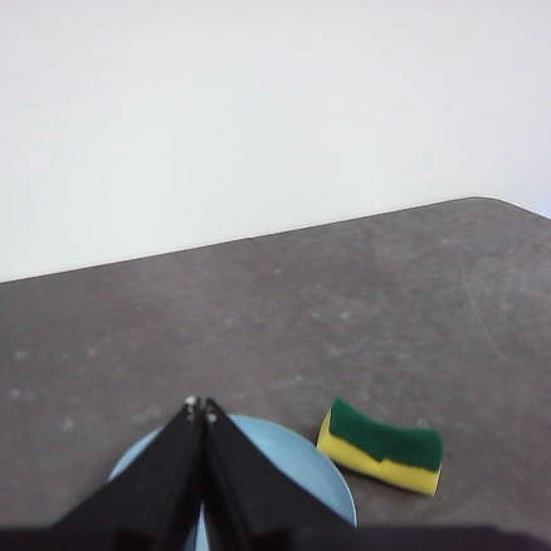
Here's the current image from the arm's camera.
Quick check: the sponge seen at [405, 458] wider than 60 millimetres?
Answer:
No
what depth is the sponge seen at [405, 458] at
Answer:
48.2 centimetres
